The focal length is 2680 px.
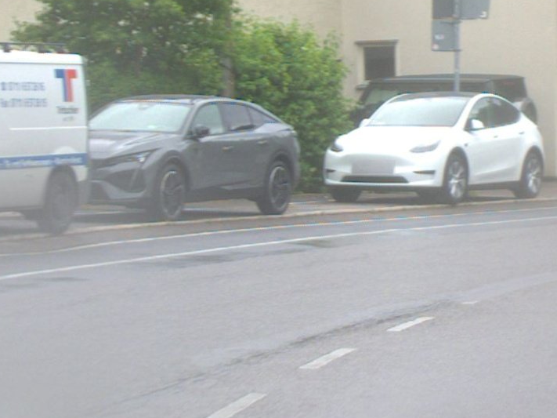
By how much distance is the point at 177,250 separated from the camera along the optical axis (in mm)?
27336

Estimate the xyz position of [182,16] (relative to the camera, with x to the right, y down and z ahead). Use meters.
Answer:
(-1.30, -2.62, 36.69)

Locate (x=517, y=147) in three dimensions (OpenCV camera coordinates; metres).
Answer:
(3.53, -0.91, 39.75)

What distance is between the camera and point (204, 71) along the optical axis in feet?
128

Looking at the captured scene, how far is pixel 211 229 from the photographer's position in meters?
31.1

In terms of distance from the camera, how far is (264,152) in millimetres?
32943

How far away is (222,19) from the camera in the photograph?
3852cm

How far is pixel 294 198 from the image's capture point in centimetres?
3390

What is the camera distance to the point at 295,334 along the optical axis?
1846cm

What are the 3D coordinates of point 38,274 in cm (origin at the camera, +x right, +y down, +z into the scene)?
(-209, 57, 2331)

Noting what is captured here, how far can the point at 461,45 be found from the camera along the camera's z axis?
1703 inches

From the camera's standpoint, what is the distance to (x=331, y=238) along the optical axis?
29978mm
